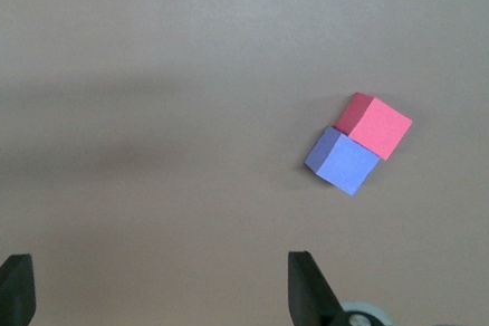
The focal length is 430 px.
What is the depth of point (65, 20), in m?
0.588
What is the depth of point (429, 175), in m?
0.605
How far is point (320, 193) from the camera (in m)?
0.613
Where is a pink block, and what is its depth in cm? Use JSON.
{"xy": [370, 122], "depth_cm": 54.1}
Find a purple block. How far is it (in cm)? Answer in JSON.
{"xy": [337, 159], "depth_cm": 54.4}
